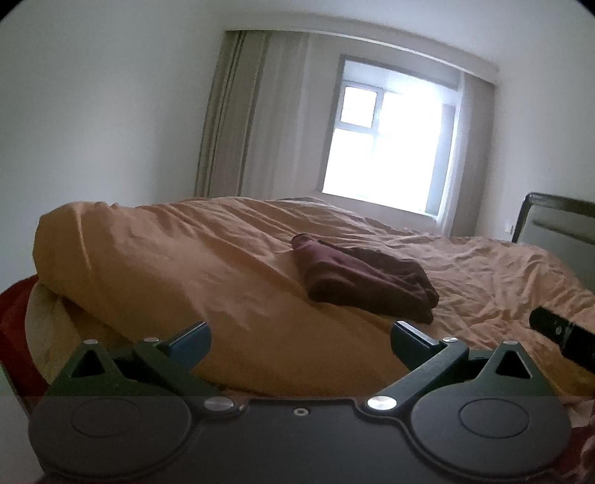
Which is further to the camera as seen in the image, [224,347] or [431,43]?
[431,43]

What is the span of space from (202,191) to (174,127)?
0.883 metres

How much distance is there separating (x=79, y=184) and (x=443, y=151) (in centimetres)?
381.9

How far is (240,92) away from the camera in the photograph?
8.588ft

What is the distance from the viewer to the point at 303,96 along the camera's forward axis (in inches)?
103.85

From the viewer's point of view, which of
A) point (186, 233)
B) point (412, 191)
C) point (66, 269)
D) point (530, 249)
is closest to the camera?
point (66, 269)

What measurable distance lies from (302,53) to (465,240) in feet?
8.676

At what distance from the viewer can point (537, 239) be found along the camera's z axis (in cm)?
144.2

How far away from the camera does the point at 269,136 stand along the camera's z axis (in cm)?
275.7

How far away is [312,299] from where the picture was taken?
0.359 m

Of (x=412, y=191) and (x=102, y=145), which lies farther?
(x=412, y=191)

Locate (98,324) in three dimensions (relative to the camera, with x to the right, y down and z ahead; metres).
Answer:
(-0.297, 0.102, 0.319)

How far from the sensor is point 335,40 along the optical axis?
8.019ft

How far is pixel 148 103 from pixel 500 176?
333.4cm

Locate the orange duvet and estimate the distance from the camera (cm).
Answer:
[193, 268], 38.4 cm

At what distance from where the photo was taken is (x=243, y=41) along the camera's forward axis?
2431 millimetres

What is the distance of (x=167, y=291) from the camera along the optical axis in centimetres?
31.6

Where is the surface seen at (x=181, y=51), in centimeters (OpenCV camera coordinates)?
(-106.1, -179.8, 179.9)
